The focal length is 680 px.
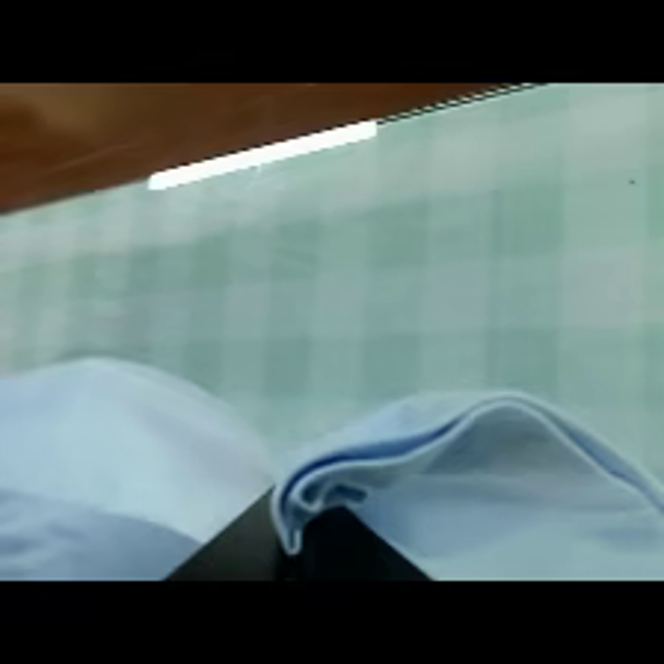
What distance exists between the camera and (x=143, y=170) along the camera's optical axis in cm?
56.9

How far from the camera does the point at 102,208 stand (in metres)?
0.588

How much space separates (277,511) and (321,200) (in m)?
0.323

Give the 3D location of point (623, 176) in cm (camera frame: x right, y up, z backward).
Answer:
(17.1, 9.8, -34.8)

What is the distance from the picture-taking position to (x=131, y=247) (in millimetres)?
557

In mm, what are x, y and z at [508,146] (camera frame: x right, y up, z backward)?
(125, 127, -388)

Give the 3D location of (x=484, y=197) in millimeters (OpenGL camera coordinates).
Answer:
(113, 99, -390)

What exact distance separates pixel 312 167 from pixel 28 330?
1.031 ft

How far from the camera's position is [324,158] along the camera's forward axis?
1.515 feet

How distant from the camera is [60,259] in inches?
23.99

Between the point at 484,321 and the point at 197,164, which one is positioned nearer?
the point at 484,321

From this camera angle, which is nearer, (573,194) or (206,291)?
(573,194)

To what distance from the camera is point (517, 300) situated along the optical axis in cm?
36.5

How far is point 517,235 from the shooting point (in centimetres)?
37.3

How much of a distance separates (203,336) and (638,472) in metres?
0.295

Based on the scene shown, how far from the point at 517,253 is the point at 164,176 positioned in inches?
11.97

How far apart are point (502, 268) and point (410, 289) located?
0.055m

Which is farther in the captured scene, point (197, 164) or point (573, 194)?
point (197, 164)

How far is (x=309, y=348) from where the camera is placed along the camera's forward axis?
437 millimetres

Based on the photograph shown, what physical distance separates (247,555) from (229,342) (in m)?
0.341

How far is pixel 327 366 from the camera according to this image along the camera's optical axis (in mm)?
427
